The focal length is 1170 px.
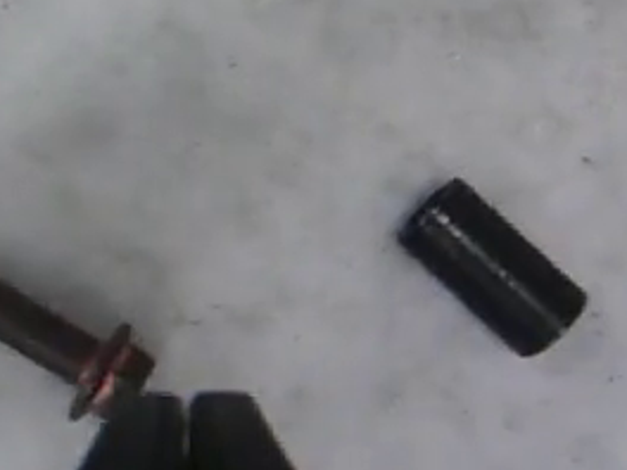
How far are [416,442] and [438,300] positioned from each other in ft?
0.094

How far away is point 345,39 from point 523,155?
0.146 ft

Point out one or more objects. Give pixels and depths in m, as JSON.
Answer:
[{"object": "loose black sleeve", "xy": [492, 267], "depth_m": 0.232}]

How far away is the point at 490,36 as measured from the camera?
0.836ft

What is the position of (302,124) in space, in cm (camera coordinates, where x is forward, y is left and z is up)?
(24.4, 0.2, 2.3)

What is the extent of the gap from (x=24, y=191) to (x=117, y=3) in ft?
0.145

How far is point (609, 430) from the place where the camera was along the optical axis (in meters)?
0.248

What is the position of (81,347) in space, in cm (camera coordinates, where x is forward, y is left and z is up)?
(22.0, 4.4, -2.1)

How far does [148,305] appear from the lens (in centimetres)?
23.3

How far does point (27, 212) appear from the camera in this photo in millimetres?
230

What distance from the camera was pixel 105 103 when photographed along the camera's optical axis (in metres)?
0.236

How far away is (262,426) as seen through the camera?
106mm

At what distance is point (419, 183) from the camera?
0.812ft

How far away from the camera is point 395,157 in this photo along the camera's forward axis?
24.7 cm
